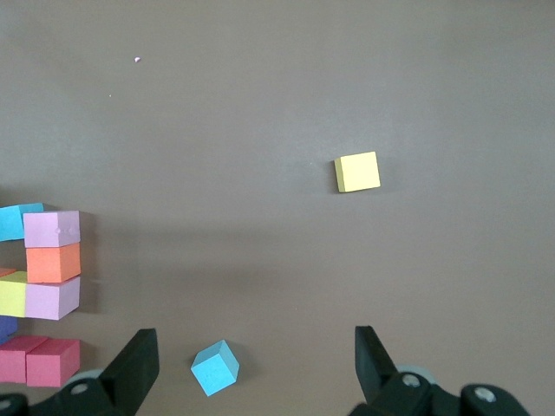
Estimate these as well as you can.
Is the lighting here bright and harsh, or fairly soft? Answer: The lighting is fairly soft, with only gentle shadows beside the blocks.
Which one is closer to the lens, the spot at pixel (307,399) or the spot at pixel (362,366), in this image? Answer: the spot at pixel (362,366)
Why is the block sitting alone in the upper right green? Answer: It's actually yellow, not green.
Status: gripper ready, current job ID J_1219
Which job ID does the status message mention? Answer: The status message gives the job ID as J_1219.
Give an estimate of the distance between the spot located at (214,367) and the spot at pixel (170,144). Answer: 40.8 cm
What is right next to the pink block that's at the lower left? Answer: Another pink block.
